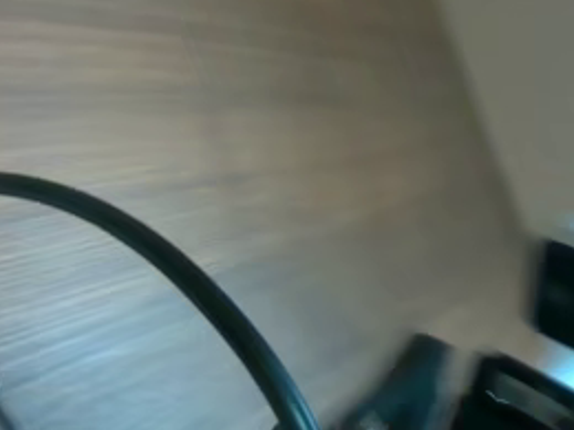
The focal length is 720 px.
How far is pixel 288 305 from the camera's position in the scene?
466mm

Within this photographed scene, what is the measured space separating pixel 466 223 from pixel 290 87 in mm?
304

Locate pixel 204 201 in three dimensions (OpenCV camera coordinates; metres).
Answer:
(-0.049, -0.008, 0.430)

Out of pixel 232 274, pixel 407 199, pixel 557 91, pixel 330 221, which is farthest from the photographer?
pixel 557 91

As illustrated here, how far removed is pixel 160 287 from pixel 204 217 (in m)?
0.061

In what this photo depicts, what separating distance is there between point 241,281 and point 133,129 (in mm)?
111

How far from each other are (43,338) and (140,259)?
7.3cm

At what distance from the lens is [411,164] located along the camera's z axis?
69.6cm

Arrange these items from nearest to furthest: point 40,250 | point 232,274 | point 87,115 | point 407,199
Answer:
point 40,250, point 87,115, point 232,274, point 407,199

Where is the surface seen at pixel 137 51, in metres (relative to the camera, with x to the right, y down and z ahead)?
(-0.087, -0.096, 0.424)

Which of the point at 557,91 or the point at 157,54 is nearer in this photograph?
the point at 157,54

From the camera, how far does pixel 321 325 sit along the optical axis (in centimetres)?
49.0

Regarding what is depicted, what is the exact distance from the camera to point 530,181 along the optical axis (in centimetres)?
92.0

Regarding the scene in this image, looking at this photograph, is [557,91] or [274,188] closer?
[274,188]

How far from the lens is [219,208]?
440 millimetres

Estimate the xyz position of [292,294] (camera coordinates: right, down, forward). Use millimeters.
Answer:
(4, 52, 472)

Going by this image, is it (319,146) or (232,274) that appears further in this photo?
(319,146)

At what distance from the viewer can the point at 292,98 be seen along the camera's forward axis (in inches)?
21.58

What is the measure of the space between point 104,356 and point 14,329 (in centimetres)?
4.7

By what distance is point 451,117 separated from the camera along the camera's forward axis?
827 mm

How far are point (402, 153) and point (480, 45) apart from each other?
32.6 cm

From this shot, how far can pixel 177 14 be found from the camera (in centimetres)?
46.4

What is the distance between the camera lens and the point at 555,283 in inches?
9.60
